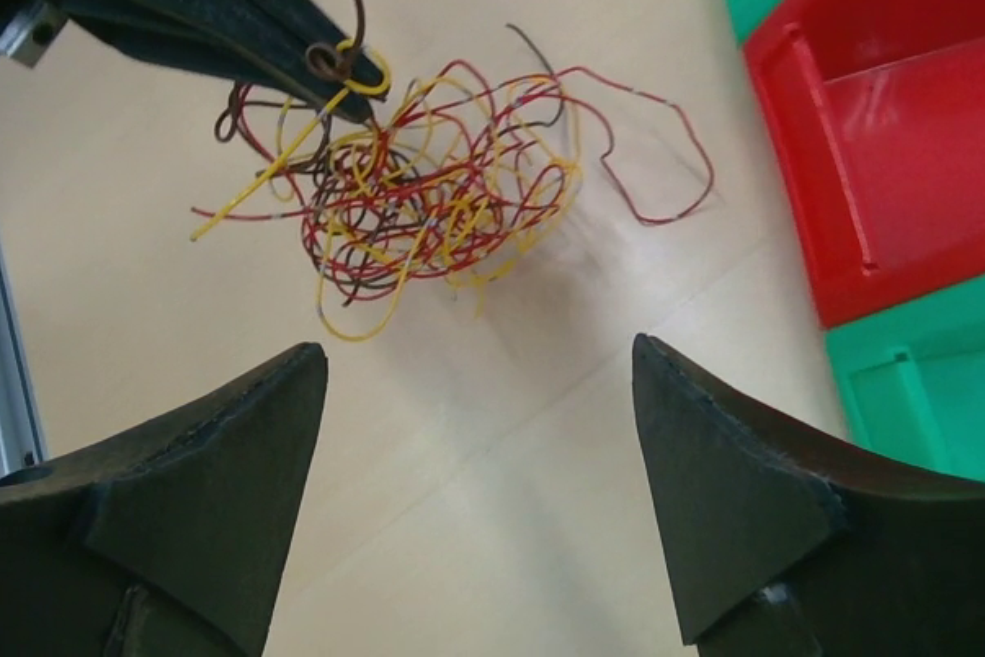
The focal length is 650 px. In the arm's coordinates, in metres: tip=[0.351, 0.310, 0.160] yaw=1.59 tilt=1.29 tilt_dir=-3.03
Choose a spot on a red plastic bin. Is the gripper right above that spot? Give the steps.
Red plastic bin: at (882, 67)
Where the gripper would land: (595, 435)
Error right in the picture ≈ 0.134 m
Error up in the picture ≈ 0.136 m
Picture right, in the arm's axes = (cos(yaw), sin(yaw)) = (cos(1.59), sin(1.59)) = (-0.019, 1.000)
Picture up, in the arm's axes = (-sin(yaw), cos(yaw)) = (-1.000, -0.019)
Move = error right × picture right + error up × picture up = 0.134 × (-0.019, 1.000) + 0.136 × (-1.000, -0.019) = (-0.139, 0.131) m
New position = tip + move = (0.351, 0.310) + (-0.139, 0.131) = (0.212, 0.441) m
Distance to move = √((-0.139)² + 0.131²) = 0.191 m
Lined up (within 0.02 m)? 0.191 ≥ 0.02, so no
